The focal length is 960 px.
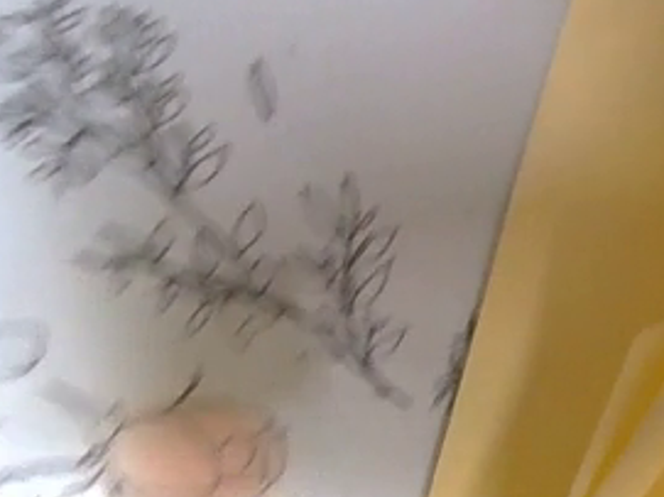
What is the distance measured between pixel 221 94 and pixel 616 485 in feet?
0.228

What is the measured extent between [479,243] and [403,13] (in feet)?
0.092

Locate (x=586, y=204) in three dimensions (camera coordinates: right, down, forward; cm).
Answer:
(2.9, -0.5, 10.7)

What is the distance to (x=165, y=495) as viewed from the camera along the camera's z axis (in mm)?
116

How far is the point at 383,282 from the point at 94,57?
0.125 feet

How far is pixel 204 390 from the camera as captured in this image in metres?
0.110

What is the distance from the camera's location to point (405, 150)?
101 millimetres

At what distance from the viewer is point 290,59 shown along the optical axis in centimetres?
9.5

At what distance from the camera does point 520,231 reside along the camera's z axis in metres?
0.107

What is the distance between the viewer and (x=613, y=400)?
0.119 meters

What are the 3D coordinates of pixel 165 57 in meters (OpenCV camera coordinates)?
(-0.015, -0.018, 0.093)

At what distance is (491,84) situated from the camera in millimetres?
99

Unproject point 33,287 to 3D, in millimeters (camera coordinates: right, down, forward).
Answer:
(-29, 4, 101)

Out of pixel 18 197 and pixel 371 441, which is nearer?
pixel 18 197

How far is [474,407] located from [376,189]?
0.032 meters

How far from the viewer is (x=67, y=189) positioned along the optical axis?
0.097m

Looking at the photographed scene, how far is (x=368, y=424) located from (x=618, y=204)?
3.9 centimetres

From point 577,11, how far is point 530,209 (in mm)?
23

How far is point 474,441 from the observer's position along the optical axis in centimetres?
11.9
